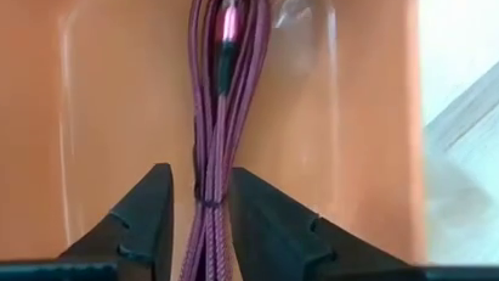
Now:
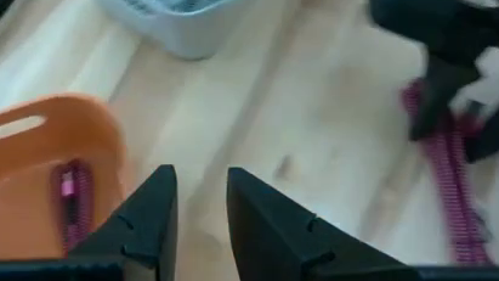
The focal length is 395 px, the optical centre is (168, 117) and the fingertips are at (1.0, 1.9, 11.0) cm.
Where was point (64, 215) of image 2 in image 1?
[214, 76]
